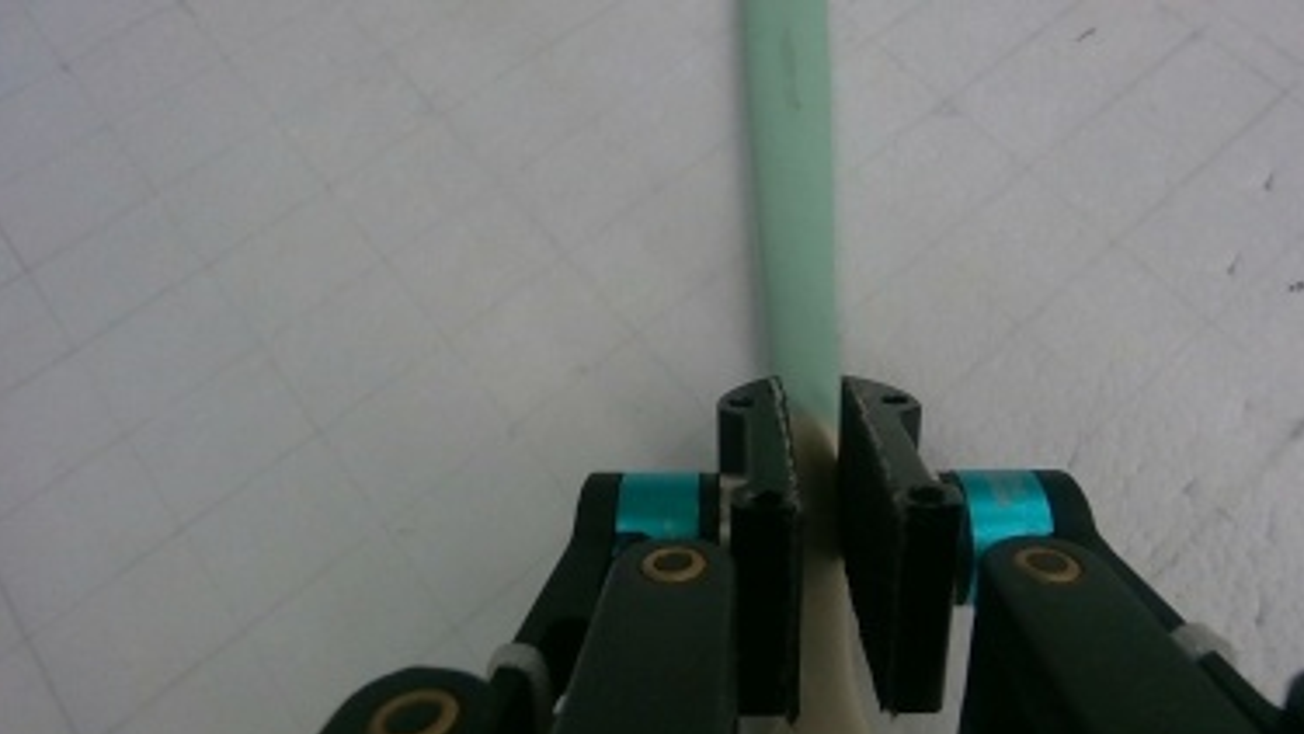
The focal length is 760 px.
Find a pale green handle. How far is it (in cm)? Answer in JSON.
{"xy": [794, 210], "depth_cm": 12.9}
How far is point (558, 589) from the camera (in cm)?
7.3
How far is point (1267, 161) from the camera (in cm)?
13.1
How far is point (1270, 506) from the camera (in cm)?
11.1
